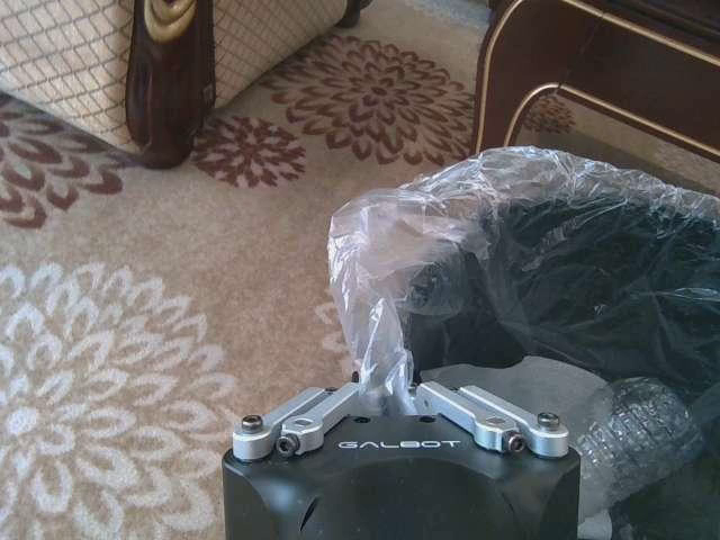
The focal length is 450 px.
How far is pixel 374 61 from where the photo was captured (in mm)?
1203

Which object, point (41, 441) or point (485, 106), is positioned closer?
point (41, 441)

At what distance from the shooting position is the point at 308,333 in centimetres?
63.4

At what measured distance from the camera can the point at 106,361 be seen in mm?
540

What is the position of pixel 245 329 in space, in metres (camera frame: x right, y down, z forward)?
(-0.161, 0.073, 0.613)

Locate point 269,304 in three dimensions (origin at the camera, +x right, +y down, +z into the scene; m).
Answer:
(-0.135, 0.041, 0.648)

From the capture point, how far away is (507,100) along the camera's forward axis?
641 mm

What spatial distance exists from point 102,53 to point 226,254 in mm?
311

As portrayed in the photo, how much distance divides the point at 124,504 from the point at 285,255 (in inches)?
15.42

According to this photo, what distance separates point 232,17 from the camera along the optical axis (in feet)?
2.417

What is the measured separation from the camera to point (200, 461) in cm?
49.6

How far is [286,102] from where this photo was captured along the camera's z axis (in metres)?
0.980

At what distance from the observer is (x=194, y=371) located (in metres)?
0.558

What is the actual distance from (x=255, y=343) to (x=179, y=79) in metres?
0.409

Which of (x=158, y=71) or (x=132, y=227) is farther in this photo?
(x=132, y=227)

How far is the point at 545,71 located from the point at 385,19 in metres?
0.987

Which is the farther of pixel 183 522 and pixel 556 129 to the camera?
pixel 556 129
